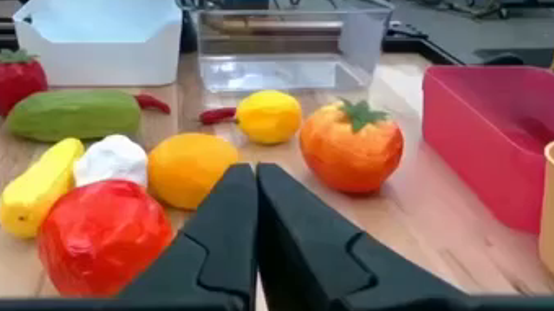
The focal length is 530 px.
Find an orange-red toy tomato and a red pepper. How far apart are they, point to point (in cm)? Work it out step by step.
Orange-red toy tomato: pixel (351, 139), depth ≈ 40.2 cm
Red pepper: pixel (155, 103), depth ≈ 56.5 cm
Offset across the image ≈ 16.6 cm
Depth offset = 56.5 − 40.2 = 16.3 cm
Straight-line distance = √(offset across the image² + depth offset²) = √(16.6² + 16.3²) = 23.3 cm
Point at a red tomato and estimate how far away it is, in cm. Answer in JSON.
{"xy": [10, 74], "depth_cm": 50.8}
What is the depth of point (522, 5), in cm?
414.2
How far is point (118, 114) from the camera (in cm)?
48.8
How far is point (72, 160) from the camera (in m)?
0.408
